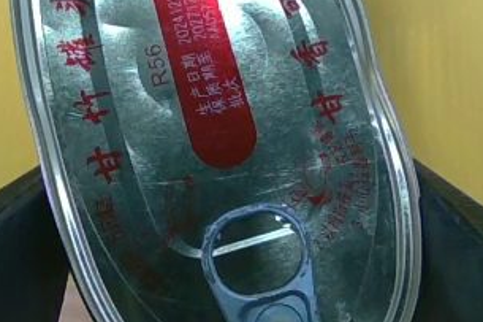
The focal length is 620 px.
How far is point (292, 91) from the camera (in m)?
0.126
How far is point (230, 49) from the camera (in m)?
0.127
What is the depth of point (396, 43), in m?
0.176
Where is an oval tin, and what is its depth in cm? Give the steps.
Pixel: (231, 181)
Endpoints: (41, 151), (371, 44)
Apparent span = √((371 − 41)² + (151 − 44)²) = 347 px
Physical span ≈ 6.9 cm
Distance = focal length × physical span ÷ apparent span = 620 × 6.9 ÷ 347 = 12.3 cm
